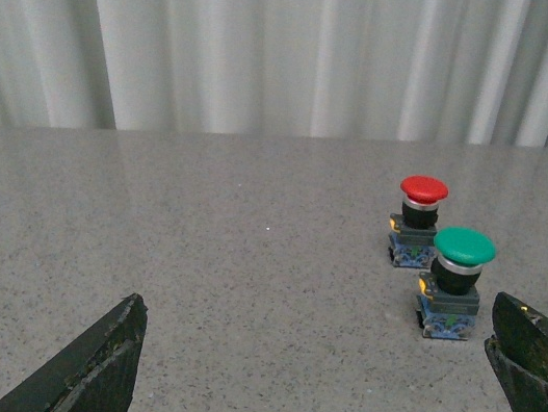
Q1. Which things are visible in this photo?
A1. Two push buttons, a speckled tabletop, a pale curtain and dark gripper fingers.

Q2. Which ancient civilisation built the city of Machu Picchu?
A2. Machu Picchu was built by the Inca civilisation.

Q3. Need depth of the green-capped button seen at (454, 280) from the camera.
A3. 27.0 centimetres

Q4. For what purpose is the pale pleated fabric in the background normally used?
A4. A curtain is normally used to screen off an area or block light.

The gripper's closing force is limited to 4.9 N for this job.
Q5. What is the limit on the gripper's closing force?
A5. The closing force is limited to 4.9 N.

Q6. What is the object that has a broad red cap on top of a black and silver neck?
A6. It appears to be a mushroom-style push button.

